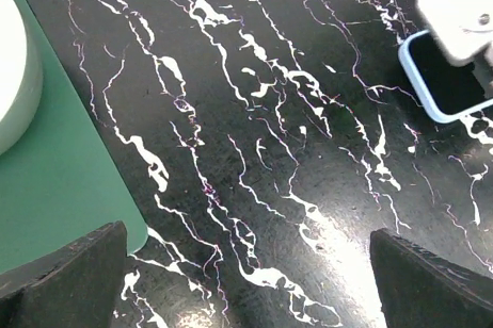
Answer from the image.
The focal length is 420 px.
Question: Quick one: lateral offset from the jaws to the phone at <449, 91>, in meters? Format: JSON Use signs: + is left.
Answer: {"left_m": -0.152}

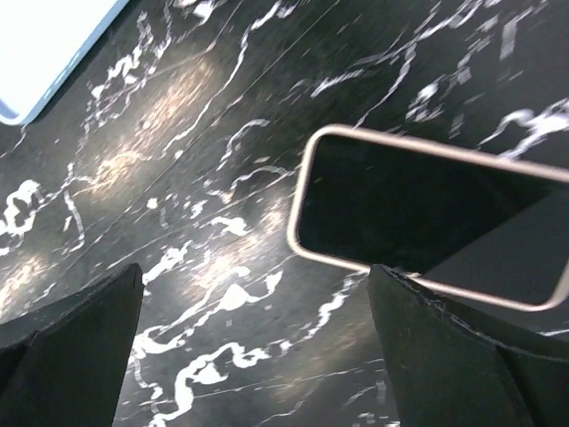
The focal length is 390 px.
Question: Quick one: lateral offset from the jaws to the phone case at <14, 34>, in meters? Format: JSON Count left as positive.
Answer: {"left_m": 0.148}

